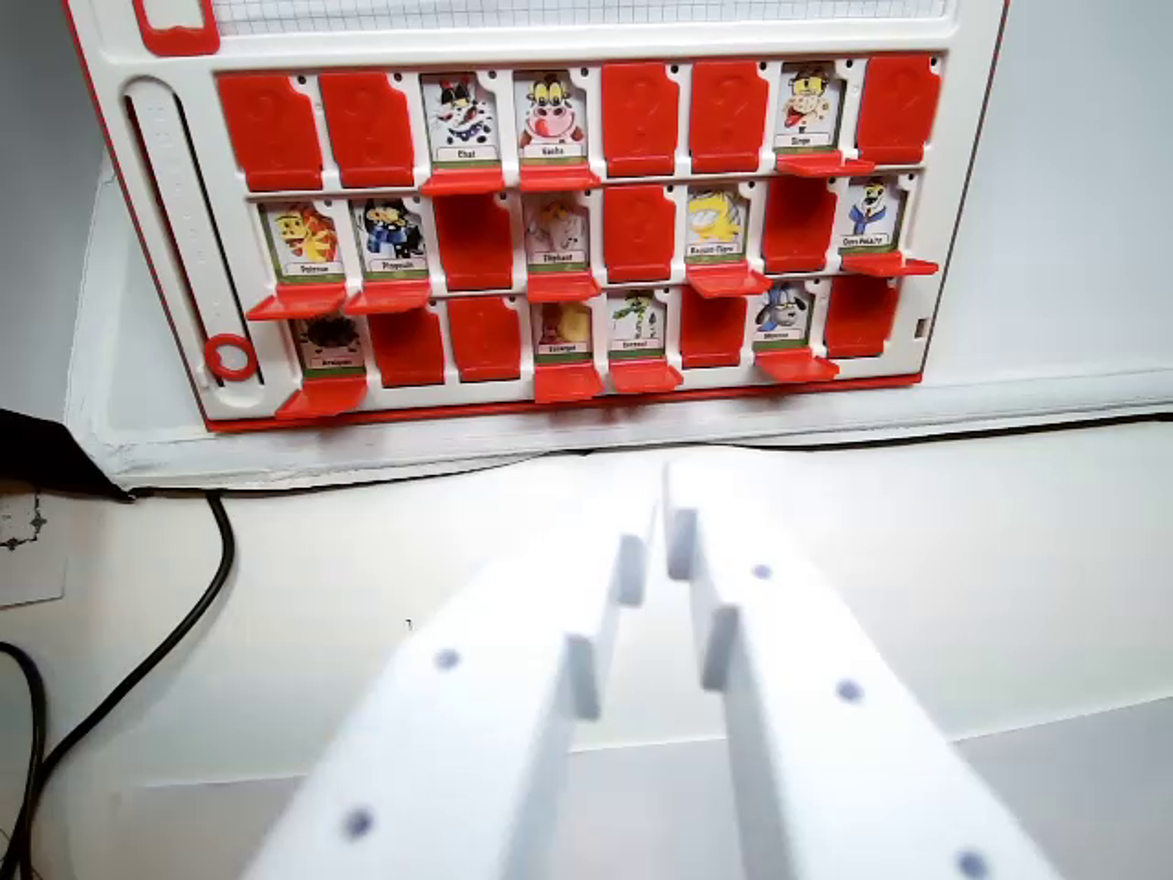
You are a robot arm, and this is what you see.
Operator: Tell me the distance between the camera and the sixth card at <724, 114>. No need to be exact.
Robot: 9 inches
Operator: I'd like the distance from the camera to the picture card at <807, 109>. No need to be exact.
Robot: 9 inches
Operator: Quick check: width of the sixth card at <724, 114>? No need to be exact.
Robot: 1 inch
